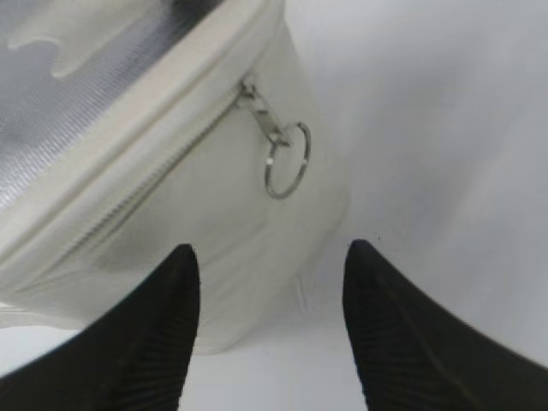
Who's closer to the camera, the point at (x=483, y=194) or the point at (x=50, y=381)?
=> The point at (x=50, y=381).
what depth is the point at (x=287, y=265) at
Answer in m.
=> Around 0.23m.
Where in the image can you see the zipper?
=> (x=154, y=175)
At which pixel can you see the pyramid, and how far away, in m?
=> This photo doesn't show any pyramid.
